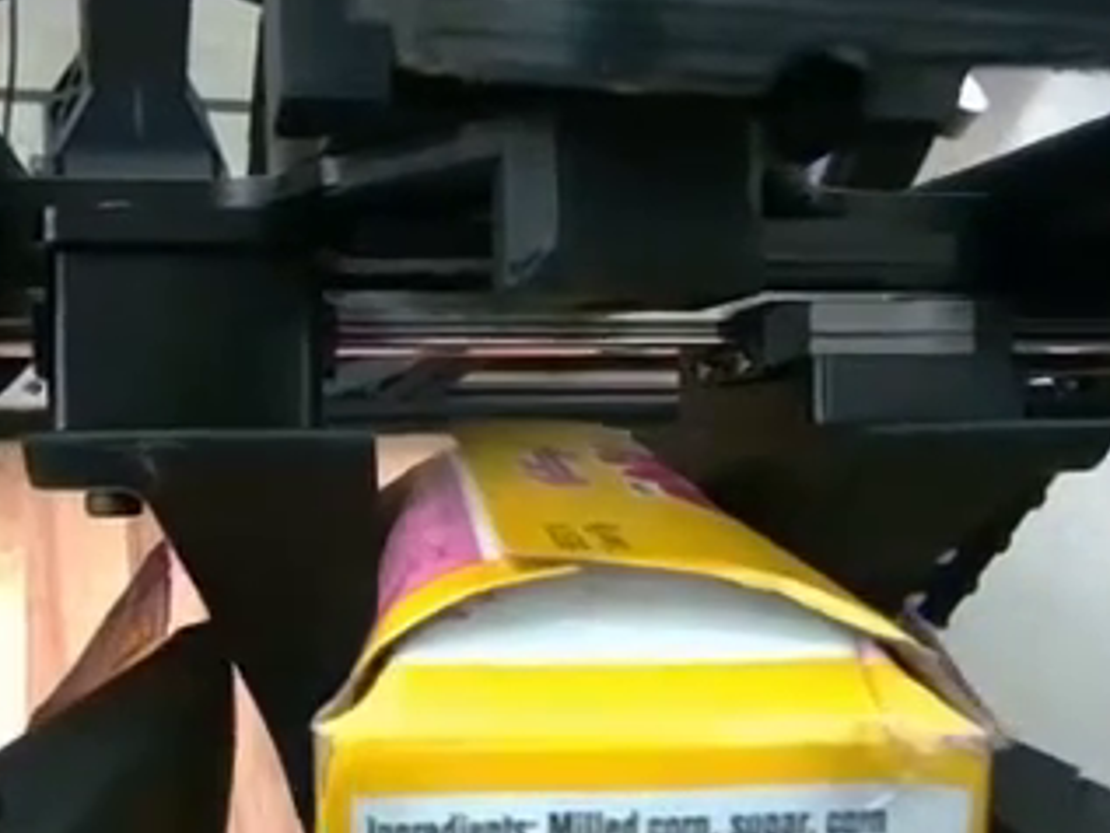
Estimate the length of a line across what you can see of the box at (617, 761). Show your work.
Physical span ≈ 4.0 cm
Edge pixels: (320, 761), (989, 761)
Span in pixels = 989 - 320 = 669 px
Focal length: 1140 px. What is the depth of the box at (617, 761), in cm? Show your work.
Distance from the camera = focal length * physical span / span in pixels = 1140 * 4.0 / 669 = 6.8 cm
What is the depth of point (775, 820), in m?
0.068
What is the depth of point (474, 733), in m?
0.067
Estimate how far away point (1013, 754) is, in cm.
7.8
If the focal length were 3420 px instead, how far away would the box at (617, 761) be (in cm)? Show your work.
Distance from the camera = focal length * physical span / span in pixels = 3420 * 4.0 / 669 = 20.4 cm
